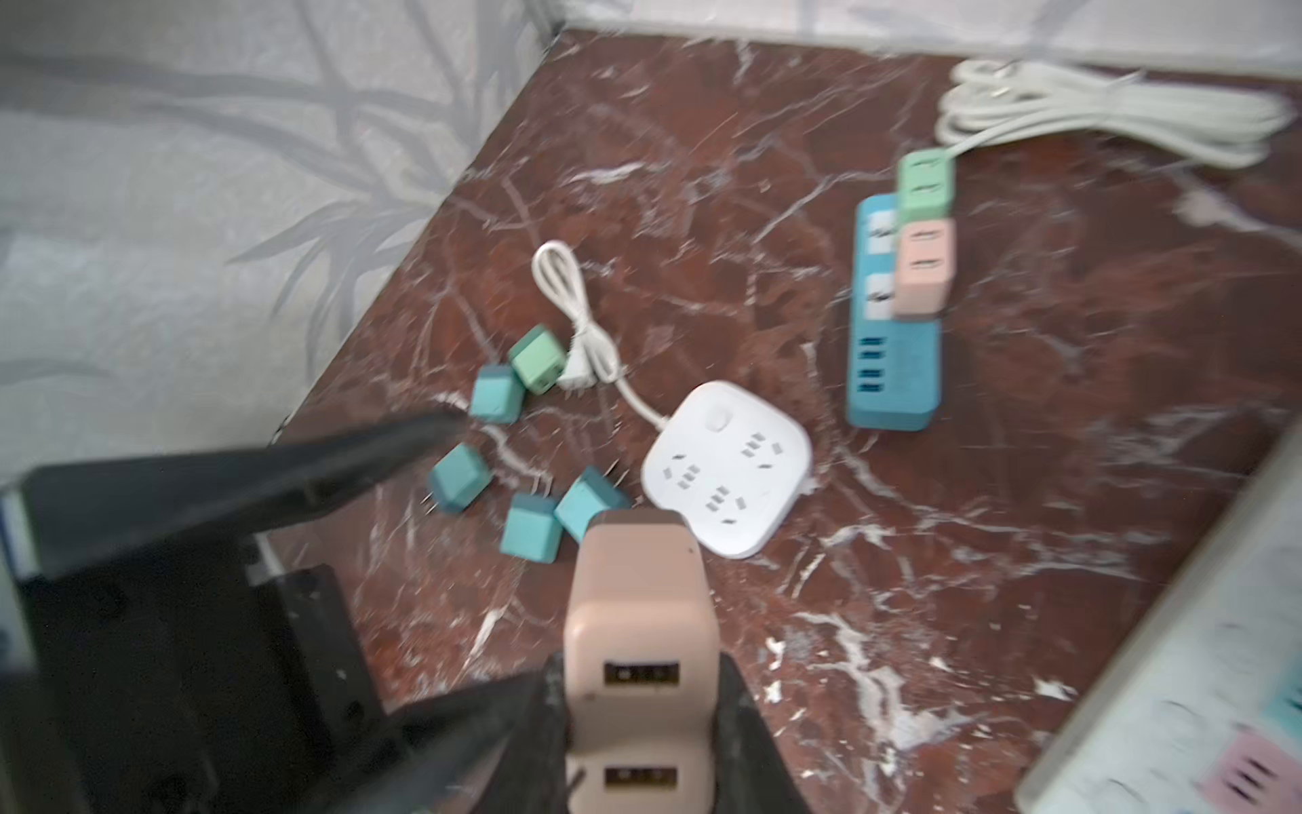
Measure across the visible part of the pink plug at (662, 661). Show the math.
Real size ≈ 2.5 cm
Endpoints: (563, 661), (719, 661)
Apparent size = 719 − 563 = 156 px
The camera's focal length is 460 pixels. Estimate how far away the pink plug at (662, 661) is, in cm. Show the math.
Distance from the camera = focal length × real size / apparent size = 460 × 2.5 / 156 = 7.4 cm
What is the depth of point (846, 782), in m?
0.261
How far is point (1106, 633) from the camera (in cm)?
24.2
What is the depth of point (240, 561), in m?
0.130
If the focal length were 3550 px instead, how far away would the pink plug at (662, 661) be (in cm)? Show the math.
Distance from the camera = focal length × real size / apparent size = 3550 × 2.5 / 156 = 56.9 cm
